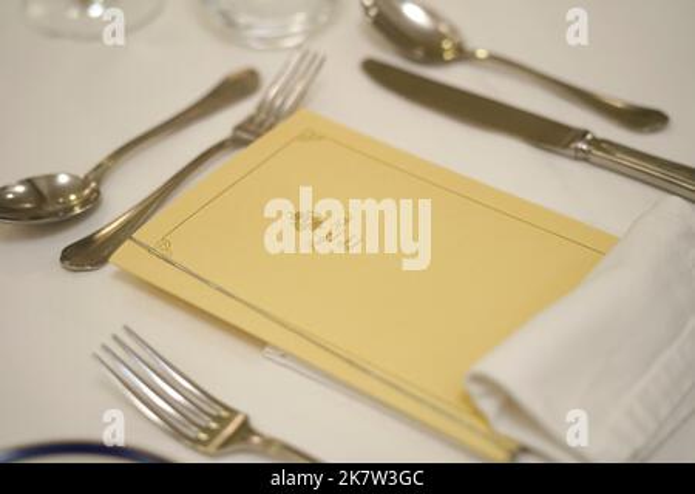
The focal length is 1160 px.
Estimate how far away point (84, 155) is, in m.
0.572
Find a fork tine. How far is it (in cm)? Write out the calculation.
Pixel: (179, 375)
Opposite edges: (124, 329), (226, 414)
Apparent size = √((226 − 124)² + (414 − 329)²) = 133 px
Physical size ≈ 5.2 cm
Depth = focal length × physical size / apparent size = 1160 × 5.2 / 133 = 45.4 cm
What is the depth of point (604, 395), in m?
0.434
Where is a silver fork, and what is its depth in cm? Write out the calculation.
Pixel: (240, 136)
Opposite edges: (70, 269), (323, 59)
Apparent size = √((323 − 70)² + (269 − 59)²) = 329 px
Physical size ≈ 16.3 cm
Depth = focal length × physical size / apparent size = 1160 × 16.3 / 329 = 57.5 cm
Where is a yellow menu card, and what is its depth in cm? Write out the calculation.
Pixel: (359, 283)
Opposite edges: (155, 218), (544, 306)
Apparent size = √((544 − 155)² + (306 − 218)²) = 399 px
Physical size ≈ 16.8 cm
Depth = focal length × physical size / apparent size = 1160 × 16.8 / 399 = 48.8 cm
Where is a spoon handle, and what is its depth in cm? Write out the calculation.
Pixel: (587, 98)
Opposite edges: (473, 51), (663, 127)
Apparent size = √((663 − 473)² + (127 − 51)²) = 205 px
Physical size ≈ 10.1 cm
Depth = focal length × physical size / apparent size = 1160 × 10.1 / 205 = 57.2 cm
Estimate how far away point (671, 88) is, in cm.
59.0
